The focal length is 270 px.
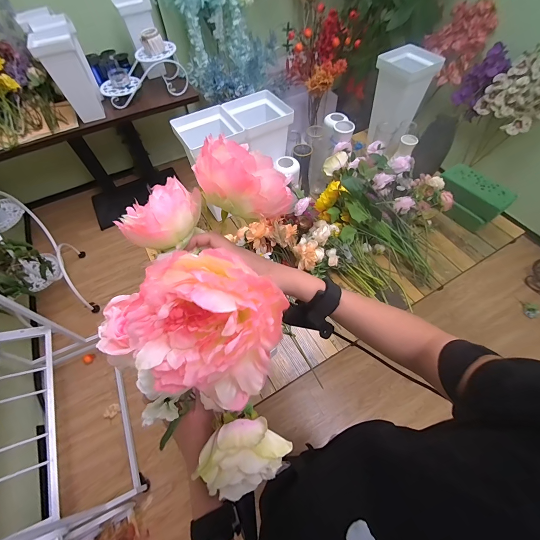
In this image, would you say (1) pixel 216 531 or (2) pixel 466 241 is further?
(2) pixel 466 241

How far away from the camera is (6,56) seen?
4.518 feet

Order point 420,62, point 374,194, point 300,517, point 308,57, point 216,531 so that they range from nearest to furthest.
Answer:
point 216,531 → point 300,517 → point 374,194 → point 420,62 → point 308,57

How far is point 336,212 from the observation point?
0.84 m

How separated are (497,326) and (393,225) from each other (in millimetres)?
1168

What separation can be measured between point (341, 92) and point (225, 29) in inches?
40.79

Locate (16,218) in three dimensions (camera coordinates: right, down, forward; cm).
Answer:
(-136.3, -27.9, 147.2)

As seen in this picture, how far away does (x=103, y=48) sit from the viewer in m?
1.76

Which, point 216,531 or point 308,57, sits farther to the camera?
point 308,57

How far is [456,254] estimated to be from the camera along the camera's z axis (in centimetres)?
95.3

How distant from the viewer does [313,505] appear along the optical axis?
0.47 m

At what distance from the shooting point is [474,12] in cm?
165.2

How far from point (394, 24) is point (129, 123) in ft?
5.81

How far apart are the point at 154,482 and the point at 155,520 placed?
0.13 metres

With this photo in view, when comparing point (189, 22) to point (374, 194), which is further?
point (189, 22)

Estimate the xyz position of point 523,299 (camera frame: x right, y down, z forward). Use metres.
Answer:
(1.510, 0.177, 1.631)

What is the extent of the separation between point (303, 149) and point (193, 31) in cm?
123.1

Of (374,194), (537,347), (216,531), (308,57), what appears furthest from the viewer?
(308,57)

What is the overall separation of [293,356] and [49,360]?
1.05 m

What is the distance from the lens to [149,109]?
5.253 ft

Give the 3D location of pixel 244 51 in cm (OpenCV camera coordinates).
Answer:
(-16.4, -138.7, 174.1)

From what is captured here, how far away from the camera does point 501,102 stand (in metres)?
1.60

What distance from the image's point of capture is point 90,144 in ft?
5.96
